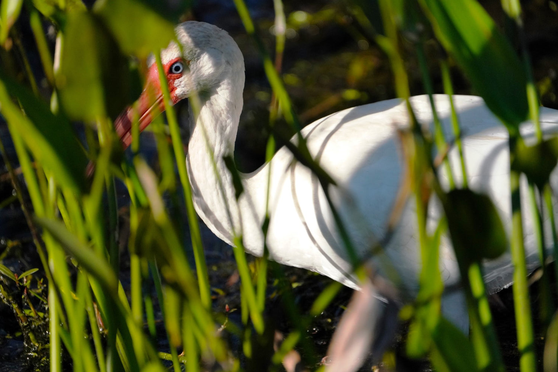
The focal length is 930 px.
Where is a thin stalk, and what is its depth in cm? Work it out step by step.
Location: (186, 191)
Edge pixels: (157, 53), (208, 307)
Size in the image = √((208 − 157)² + (307 − 53)²) = 259 px
Real size ≈ 16.0 cm
Distance = focal length × real size / size in the image = 930 × 16.0 / 259 = 57.5 cm
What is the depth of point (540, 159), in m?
0.51
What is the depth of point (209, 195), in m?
0.83
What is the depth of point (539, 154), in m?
0.51
